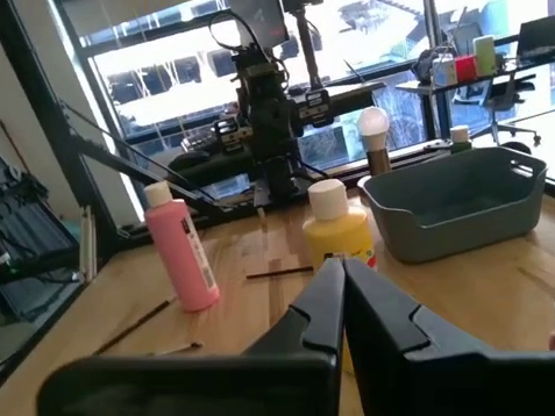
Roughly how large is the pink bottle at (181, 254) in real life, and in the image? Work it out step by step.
Actual size ≈ 16.3 cm
Opposite edges: (155, 184), (202, 308)
Apparent size = √((202 − 155)² + (308 − 184)²) = 133 px
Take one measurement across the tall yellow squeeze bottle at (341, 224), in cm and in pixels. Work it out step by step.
Actual size ≈ 4.6 cm
Opposite edges: (305, 232), (366, 220)
Apparent size = √((366 − 305)² + (232 − 220)²) = 62 px
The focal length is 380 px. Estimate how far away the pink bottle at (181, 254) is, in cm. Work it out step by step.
Depth = focal length × actual size ÷ apparent size = 380 × 16.3 ÷ 133 = 46.6 cm
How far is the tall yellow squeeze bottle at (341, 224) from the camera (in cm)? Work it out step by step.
Depth = focal length × actual size ÷ apparent size = 380 × 4.6 ÷ 62 = 28.2 cm
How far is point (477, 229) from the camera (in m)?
0.43
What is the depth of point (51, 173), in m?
3.24
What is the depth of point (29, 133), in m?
3.13
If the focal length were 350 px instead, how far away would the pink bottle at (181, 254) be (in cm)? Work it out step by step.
Depth = focal length × actual size ÷ apparent size = 350 × 16.3 ÷ 133 = 42.9 cm
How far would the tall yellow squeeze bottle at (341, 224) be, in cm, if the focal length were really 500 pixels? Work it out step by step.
Depth = focal length × actual size ÷ apparent size = 500 × 4.6 ÷ 62 = 37.1 cm
